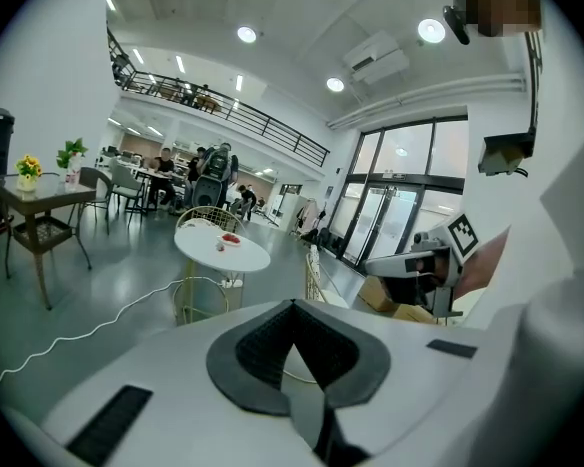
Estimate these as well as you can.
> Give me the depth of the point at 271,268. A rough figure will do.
I'd say 2.4 meters.
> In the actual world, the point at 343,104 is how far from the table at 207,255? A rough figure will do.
roughly 6.5 meters
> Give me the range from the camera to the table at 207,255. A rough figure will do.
0.6 meters, roughly.
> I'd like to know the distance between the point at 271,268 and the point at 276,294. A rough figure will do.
Around 0.7 meters.
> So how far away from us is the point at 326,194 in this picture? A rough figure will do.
Its depth is about 5.2 meters.
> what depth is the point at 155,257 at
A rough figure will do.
Around 1.3 meters.
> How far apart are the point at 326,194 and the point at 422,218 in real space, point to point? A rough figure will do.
roughly 3.1 meters
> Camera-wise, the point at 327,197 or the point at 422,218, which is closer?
It looks like the point at 422,218 is nearer.
